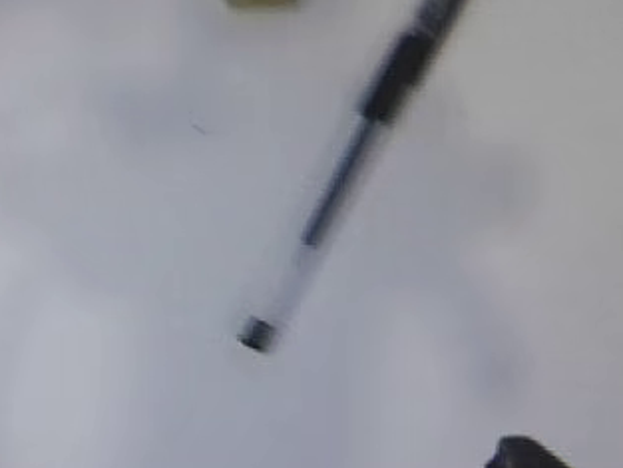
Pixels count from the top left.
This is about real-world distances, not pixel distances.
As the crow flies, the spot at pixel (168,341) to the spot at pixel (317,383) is 48 mm.
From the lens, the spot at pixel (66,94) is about 312 mm away.
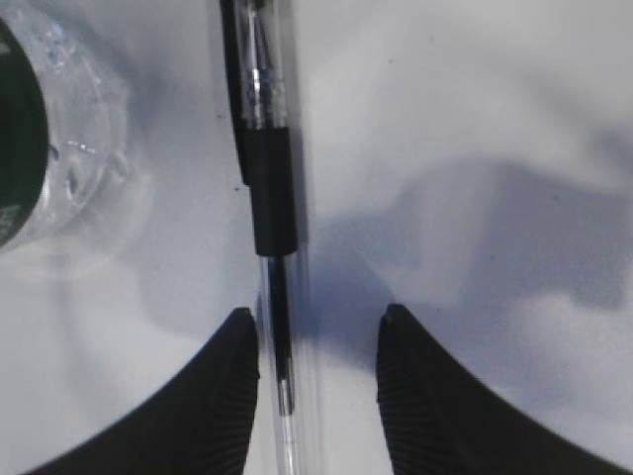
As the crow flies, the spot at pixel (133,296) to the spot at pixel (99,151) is 42 mm.
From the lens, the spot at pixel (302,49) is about 112 mm away.
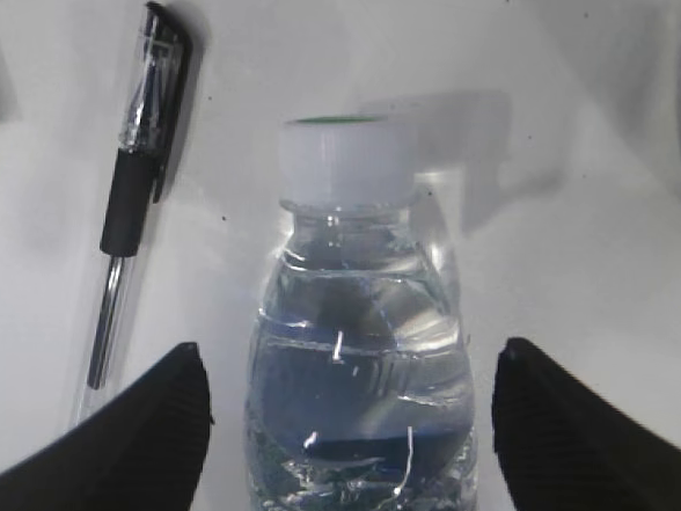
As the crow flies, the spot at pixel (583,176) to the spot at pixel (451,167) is 37 mm.
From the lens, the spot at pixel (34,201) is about 166 mm away.
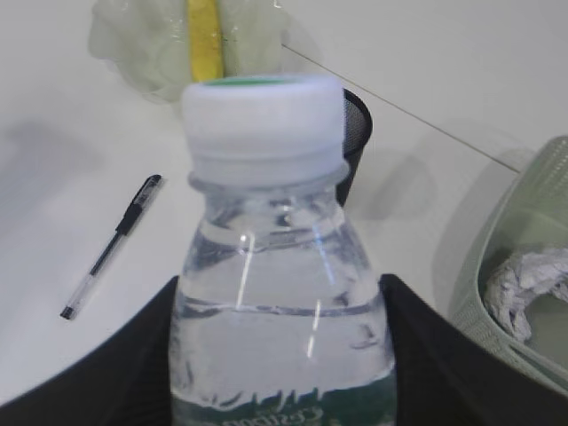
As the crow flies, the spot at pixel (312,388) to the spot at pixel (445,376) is 27 mm.
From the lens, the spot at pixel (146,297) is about 374 mm away.
